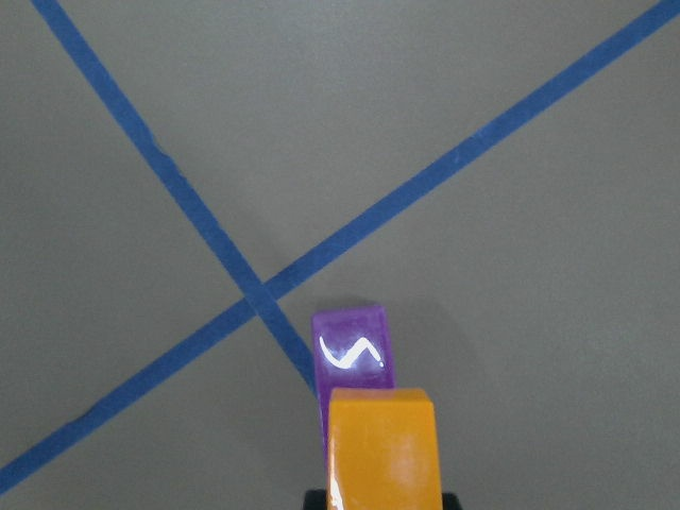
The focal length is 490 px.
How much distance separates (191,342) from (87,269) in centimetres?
5.9

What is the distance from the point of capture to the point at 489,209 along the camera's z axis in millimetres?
222

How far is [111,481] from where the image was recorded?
0.223 m

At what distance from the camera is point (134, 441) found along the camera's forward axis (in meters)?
0.223

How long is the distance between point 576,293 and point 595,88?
94 mm

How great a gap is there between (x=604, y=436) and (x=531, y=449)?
0.033m

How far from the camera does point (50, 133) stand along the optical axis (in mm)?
227

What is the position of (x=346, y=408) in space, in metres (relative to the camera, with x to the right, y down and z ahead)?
(0.002, 0.046, 0.145)

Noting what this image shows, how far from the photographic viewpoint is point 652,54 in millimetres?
223

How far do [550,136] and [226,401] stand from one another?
19.0cm

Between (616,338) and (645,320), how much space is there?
0.015 m

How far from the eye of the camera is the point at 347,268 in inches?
8.78

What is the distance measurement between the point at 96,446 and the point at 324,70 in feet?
0.659

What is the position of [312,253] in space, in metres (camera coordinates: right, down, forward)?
(-0.013, 0.000, 0.224)

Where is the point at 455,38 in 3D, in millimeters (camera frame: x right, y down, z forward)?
(52, -98, 225)

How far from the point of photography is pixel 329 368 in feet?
0.635

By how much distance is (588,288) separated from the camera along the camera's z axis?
22.1 centimetres

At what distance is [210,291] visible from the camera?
224mm
